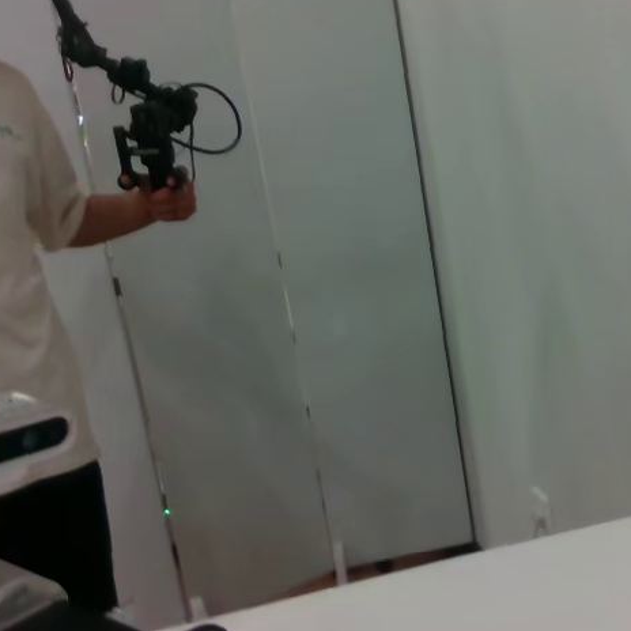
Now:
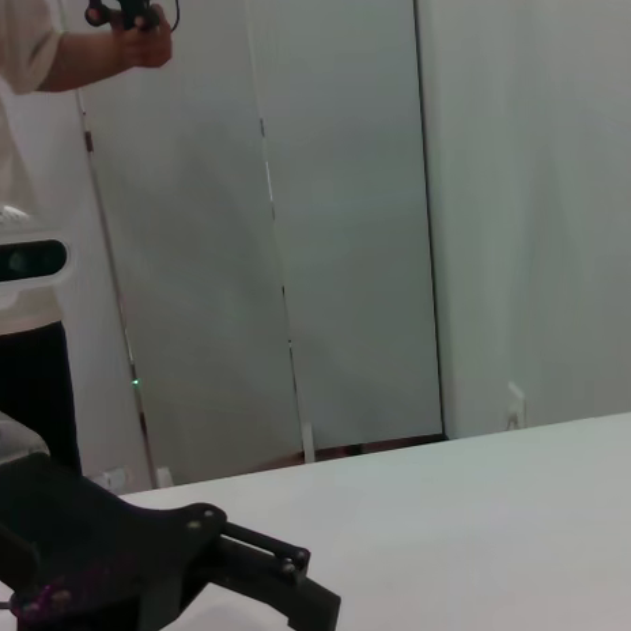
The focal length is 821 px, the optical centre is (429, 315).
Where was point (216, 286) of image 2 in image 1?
[242, 411]
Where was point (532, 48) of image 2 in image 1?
[521, 171]
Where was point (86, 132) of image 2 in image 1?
[114, 278]
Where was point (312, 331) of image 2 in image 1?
[336, 447]
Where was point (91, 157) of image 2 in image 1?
[120, 299]
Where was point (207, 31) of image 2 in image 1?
[223, 177]
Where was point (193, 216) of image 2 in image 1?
[218, 347]
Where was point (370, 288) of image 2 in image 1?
[390, 402]
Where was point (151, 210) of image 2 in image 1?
[178, 344]
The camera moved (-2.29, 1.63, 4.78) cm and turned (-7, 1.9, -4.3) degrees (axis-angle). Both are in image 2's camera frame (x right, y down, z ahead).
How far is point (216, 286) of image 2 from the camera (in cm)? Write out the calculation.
Match in image 1: (242, 411)
Lens distortion: small
Corrected for the turn = (242, 411) rotated by (7, -1.9, 4.3) degrees = (211, 295)
Disparity in y = 295 − 286 = 9 px, too small to triangulate
Estimated depth ≈ 149.7 cm
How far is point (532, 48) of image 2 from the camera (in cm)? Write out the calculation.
Match in image 1: (521, 171)
Lens distortion: small
Corrected for the turn = (521, 171) rotated by (7, -1.9, 4.3) degrees = (510, 72)
Disparity in y = 72 − 48 = 24 px
Pixels from centre = 72 − 315 = -243 px
Depth = (focal length × move down − pixels from centre × move ahead) / disparity = (821 × 1.63 − (-243) × 4.78) / 24 = (1338.23 − (-1161.54)) / 24 = 2499.77 / 24 = 104.2 cm
